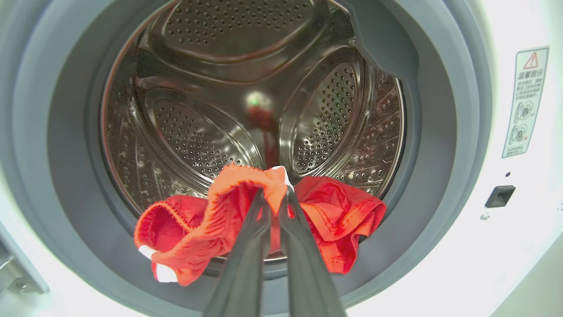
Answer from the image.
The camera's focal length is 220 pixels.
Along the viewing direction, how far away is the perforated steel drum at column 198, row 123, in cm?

41.9 centimeters

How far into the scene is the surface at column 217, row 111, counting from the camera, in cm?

42.0 centimeters

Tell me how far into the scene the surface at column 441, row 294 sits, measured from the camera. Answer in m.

0.222 meters

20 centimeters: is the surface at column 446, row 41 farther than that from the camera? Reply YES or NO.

NO

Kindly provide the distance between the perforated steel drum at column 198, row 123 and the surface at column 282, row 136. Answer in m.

0.168 meters

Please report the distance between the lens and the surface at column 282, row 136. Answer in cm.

45.5 centimeters

